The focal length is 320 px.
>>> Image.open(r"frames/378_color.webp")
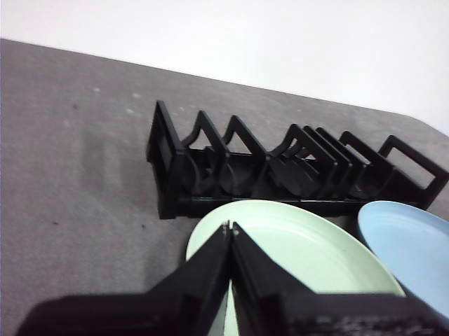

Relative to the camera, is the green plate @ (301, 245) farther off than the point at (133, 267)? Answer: yes
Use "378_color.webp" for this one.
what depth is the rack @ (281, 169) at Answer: 17.4 inches
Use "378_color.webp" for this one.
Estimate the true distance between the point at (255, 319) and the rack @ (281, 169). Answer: 14.7 inches
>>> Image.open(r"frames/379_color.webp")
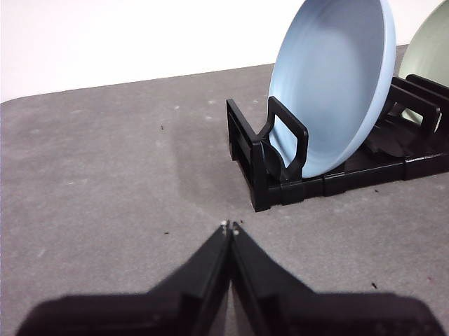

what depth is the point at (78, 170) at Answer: 16.4 inches
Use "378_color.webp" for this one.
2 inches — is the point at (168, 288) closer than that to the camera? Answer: no
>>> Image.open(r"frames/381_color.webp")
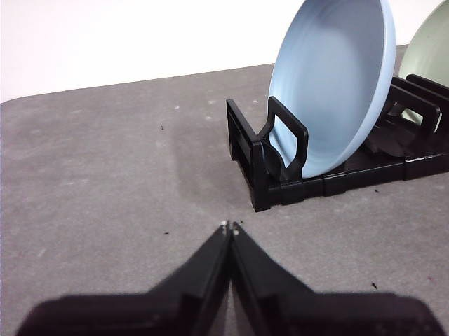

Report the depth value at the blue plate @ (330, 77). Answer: 13.4 inches
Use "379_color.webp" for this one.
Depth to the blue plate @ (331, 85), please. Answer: 13.3 inches
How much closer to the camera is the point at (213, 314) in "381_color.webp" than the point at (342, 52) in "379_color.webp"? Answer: 9.4 inches
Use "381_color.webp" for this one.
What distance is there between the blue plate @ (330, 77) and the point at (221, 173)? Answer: 6.4 inches
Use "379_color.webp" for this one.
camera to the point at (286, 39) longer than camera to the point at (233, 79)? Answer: no
